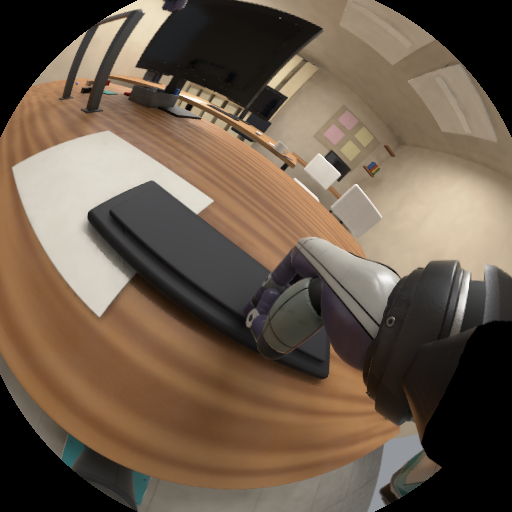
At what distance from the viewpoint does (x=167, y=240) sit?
0.522ft

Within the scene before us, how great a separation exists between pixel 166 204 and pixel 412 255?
2.384 meters

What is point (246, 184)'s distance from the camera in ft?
1.425

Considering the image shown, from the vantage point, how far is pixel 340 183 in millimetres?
3702

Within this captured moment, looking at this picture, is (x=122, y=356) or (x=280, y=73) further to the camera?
(x=280, y=73)

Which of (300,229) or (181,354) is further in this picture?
(300,229)

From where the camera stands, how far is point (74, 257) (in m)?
0.100

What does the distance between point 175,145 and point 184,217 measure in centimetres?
31.9

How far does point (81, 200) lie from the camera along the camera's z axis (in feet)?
0.418

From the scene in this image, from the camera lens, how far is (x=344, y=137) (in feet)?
9.670

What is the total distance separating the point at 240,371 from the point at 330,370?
0.556 feet

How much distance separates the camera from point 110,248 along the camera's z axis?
5.30 inches

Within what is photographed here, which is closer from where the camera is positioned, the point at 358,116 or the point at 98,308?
the point at 98,308

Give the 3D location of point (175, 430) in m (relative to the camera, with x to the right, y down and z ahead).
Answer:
(-0.068, 0.148, 0.077)

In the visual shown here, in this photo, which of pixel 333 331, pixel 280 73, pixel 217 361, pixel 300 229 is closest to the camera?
pixel 333 331

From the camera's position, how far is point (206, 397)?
0.114 m

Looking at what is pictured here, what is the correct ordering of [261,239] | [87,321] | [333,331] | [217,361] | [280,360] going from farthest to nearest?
[261,239], [280,360], [217,361], [87,321], [333,331]

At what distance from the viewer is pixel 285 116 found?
3017 millimetres

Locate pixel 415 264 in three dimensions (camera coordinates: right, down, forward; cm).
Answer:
(185.6, 9.9, 135.9)

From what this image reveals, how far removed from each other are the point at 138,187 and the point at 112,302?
0.501ft

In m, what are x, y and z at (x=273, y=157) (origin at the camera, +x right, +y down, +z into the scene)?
(0.436, -2.456, 3.738)

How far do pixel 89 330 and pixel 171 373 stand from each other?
83 mm

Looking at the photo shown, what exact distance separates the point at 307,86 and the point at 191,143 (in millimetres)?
4307
